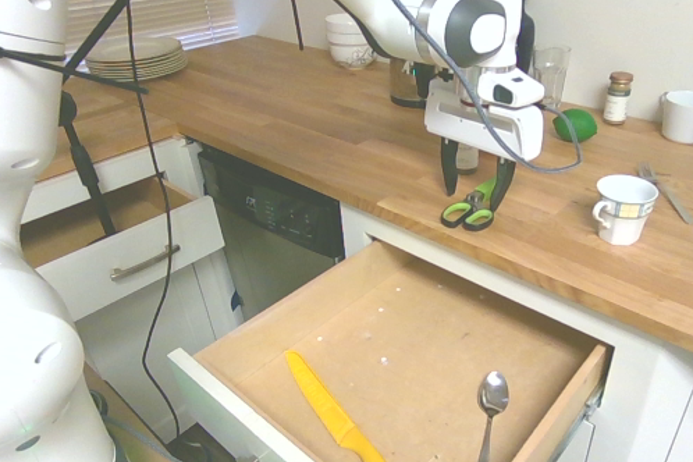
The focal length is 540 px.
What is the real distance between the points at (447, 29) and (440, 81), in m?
0.203
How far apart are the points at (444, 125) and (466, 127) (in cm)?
4.5
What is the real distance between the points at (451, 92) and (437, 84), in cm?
4.3
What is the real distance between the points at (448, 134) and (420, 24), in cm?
21.8
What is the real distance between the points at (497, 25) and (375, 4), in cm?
15.4
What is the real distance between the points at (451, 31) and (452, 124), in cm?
20.8
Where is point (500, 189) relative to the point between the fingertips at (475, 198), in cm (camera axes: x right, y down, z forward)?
3.2, -0.9, -5.5
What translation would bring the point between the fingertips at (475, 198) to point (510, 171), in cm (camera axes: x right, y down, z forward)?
4.5, -3.6, -6.3
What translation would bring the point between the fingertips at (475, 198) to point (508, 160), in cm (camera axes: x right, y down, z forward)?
3.9, -4.9, -8.5
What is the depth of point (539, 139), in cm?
75.3
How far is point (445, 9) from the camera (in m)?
0.628
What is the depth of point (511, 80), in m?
0.733
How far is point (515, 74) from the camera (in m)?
0.748
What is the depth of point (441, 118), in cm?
83.7
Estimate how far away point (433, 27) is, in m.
0.639
